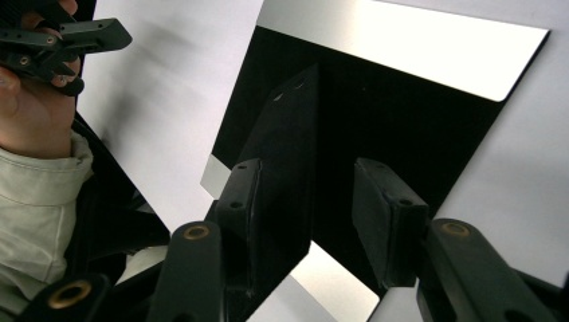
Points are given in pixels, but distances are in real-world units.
As the crow flies, the point at (341,240) to the point at (75,142) is 34.0 centimeters.
Given the point at (341,240) and the point at (373,236), the farther one from the lens is the point at (341,240).
The depth of the point at (368,136) is 15.1 centimeters.
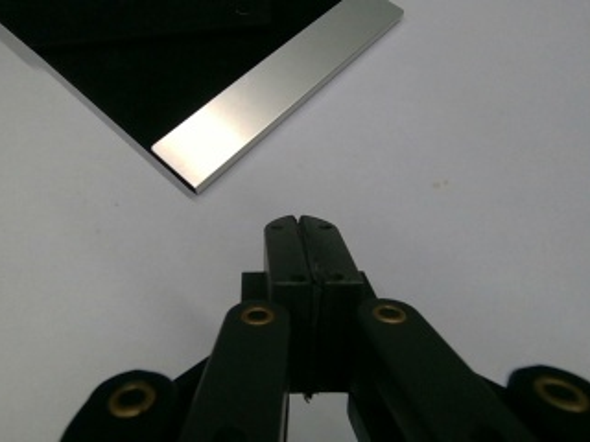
As the crow flies, the point at (454,72) to the point at (91,273) is 20.5 centimeters.
Given the point at (454,72) and the point at (91,273), the farther one from the lens is the point at (454,72).
The depth of the point at (61,91) is 18.3 centimeters.
